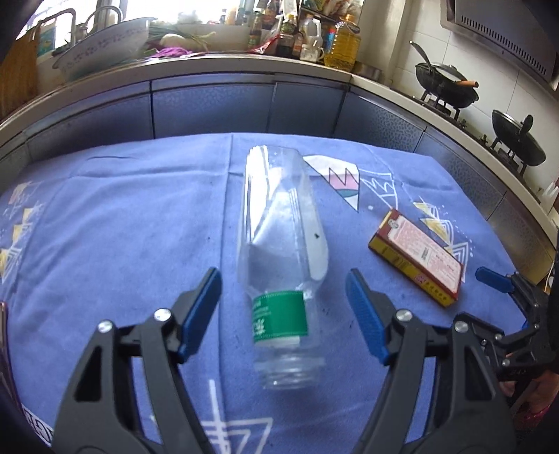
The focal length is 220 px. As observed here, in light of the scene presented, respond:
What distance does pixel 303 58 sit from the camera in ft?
2.612

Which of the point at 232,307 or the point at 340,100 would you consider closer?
the point at 232,307

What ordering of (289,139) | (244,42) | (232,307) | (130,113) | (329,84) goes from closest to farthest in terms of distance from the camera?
(232,307), (289,139), (130,113), (329,84), (244,42)

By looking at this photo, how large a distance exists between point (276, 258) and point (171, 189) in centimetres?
16.9

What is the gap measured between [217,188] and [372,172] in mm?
233

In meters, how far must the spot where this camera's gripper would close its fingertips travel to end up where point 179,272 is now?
0.093

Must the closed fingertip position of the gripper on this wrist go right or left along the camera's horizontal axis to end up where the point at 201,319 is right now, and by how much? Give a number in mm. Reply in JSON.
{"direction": "left", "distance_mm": 35}

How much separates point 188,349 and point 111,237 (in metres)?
0.176

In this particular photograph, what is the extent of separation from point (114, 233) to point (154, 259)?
0.205 feet

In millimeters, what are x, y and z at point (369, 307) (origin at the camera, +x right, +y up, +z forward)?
(37, -38, 83)

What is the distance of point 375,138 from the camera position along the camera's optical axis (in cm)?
77.8

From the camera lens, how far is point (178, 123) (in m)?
0.493

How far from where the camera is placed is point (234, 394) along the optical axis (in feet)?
0.353

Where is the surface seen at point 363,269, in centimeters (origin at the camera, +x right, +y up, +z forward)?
(8.0, -4.8, 19.9)

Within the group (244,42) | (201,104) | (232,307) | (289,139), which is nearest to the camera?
(232,307)

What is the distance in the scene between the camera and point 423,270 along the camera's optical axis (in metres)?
0.179

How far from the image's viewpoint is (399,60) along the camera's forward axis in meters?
0.891

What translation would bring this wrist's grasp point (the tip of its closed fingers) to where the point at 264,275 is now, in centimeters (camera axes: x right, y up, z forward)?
(-1.1, 0.2, -0.3)

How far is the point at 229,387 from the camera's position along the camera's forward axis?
11.1 cm

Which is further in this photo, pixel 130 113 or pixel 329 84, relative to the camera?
pixel 329 84

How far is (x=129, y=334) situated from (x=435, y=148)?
85.6cm

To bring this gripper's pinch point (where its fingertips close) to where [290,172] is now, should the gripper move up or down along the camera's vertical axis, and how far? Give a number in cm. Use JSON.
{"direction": "up", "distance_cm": 7.5}

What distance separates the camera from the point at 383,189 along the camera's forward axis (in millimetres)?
279

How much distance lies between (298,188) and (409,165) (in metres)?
0.339

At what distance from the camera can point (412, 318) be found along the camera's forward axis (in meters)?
0.069

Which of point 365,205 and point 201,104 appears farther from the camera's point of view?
point 201,104

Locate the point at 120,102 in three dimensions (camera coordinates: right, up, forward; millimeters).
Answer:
(-389, 283, 343)
